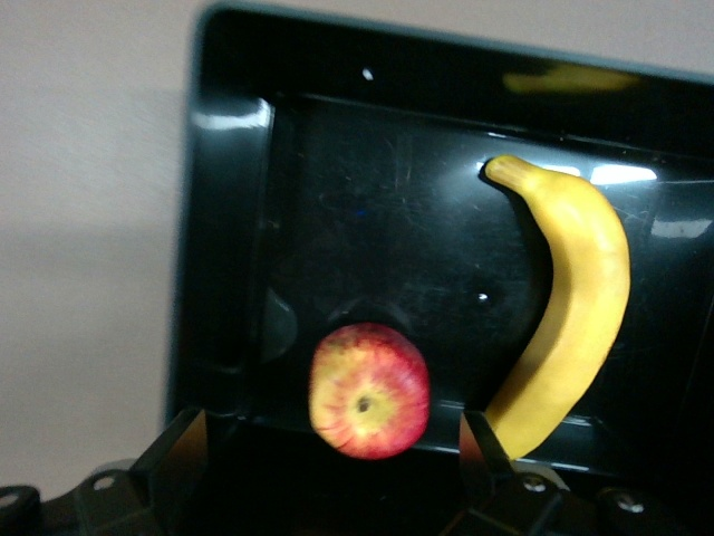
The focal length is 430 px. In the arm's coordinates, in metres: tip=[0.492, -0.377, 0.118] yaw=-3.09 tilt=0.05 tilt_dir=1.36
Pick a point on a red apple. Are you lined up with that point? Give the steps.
Red apple: pixel (368, 390)
Where the gripper would land: (342, 378)
Offset right in the picture ≈ 0.014 m
Offset up in the picture ≈ -0.006 m
Picture right, in the arm's axes = (cos(yaw), sin(yaw)) = (cos(-3.09), sin(-3.09)) = (-0.999, -0.052)
Picture up, in the arm's axes = (-sin(yaw), cos(yaw)) = (0.052, -0.999)
Move = offset right · picture right + offset up · picture up = 0.014 · (-0.999, -0.052) + (-0.006) · (0.052, -0.999) = (-0.014, 0.005) m
New position = tip + move = (0.492, -0.377) + (-0.014, 0.005) = (0.478, -0.372) m
Distance to move = √((-0.014)² + 0.005²) = 0.015 m
Lined up (within 0.02 m)? 0.015 < 0.02, so yes
